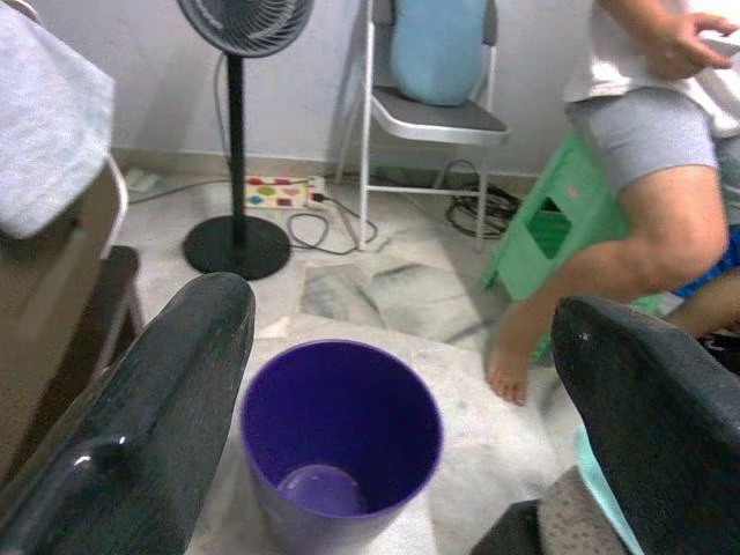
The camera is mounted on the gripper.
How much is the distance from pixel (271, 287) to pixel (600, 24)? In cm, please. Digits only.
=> 91.0
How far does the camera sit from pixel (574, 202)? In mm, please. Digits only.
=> 1047
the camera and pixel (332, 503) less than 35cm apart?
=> no
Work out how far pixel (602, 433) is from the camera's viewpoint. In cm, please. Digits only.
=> 8.3
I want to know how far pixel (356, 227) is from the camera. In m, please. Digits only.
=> 1.460
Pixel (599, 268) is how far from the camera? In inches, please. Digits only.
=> 32.4
